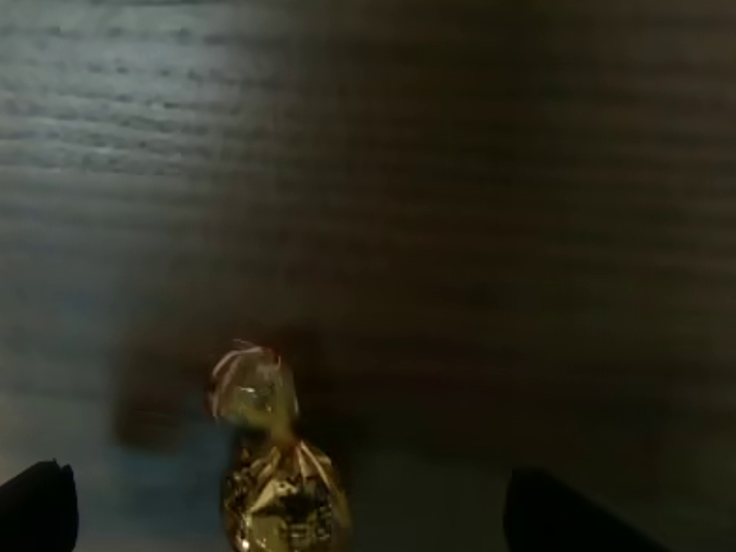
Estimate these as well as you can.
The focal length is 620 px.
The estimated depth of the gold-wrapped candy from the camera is 10 cm.
